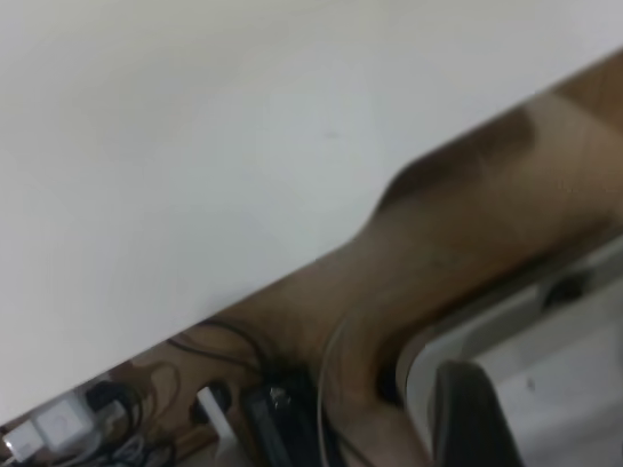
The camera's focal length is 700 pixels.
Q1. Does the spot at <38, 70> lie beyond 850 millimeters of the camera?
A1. No.

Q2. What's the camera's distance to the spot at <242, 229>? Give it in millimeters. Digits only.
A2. 416

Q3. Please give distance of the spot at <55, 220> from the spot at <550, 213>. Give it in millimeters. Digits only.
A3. 1180

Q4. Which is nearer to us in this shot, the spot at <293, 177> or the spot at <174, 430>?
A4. spot at <293, 177>

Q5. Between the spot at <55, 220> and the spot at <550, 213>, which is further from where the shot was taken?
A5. spot at <550, 213>

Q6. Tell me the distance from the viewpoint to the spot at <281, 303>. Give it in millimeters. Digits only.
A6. 1389

